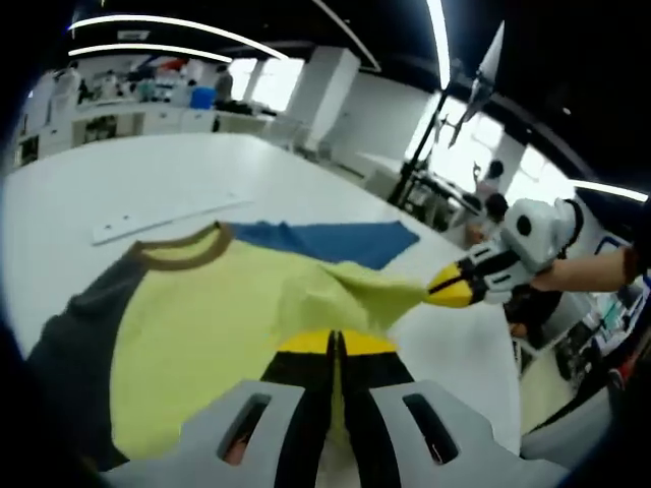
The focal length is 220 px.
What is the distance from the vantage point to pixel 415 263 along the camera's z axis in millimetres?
397

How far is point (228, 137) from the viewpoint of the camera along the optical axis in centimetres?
74.4

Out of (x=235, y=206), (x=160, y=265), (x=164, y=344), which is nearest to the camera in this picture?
(x=164, y=344)

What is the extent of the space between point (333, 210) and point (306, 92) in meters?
4.148

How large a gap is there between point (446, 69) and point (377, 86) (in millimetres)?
1906

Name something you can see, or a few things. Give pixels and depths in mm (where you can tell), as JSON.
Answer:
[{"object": "shirt", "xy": [203, 315], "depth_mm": 149}, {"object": "thin pale strip", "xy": [152, 219], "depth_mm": 214}, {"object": "white round table", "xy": [103, 173]}]

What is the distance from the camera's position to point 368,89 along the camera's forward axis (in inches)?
154.30

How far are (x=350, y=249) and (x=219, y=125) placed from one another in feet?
7.826

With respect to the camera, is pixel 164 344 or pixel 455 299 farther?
pixel 455 299

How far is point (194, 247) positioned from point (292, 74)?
5379 millimetres

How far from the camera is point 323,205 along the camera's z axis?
0.467 metres

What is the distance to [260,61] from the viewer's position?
4.031m

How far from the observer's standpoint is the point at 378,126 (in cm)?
408.3

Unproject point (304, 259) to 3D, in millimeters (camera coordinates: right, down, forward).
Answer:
(-38, 27, 274)

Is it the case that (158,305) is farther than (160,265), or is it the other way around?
(160,265)

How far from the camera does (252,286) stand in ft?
0.664

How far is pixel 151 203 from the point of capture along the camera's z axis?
9.30 inches

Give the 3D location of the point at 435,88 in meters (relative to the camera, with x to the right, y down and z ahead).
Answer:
(2.133, -3.131, 3.366)
